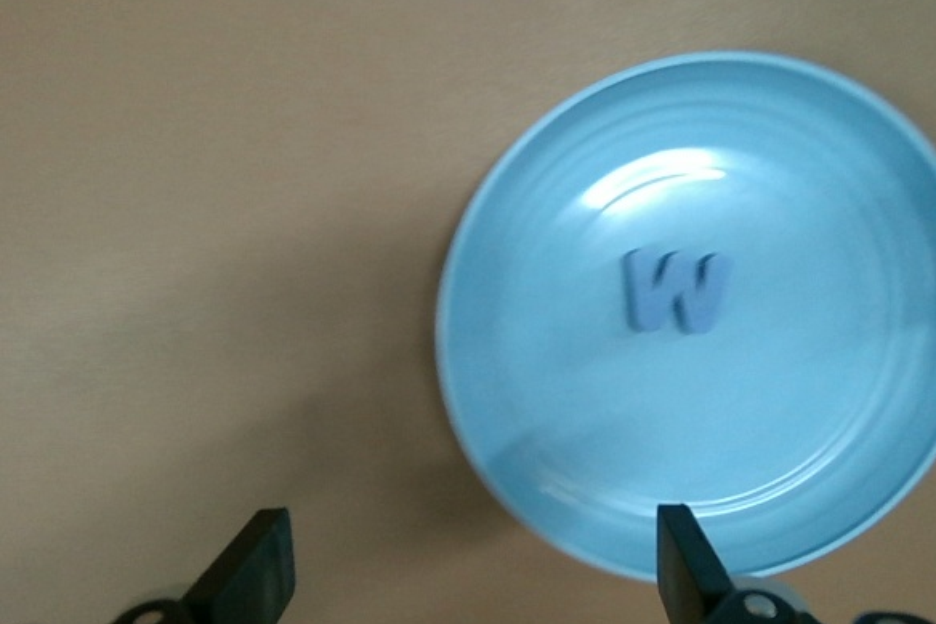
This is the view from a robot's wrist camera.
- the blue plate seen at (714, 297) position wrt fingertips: 3.4 inches right, 1.9 inches up and 3.1 inches forward
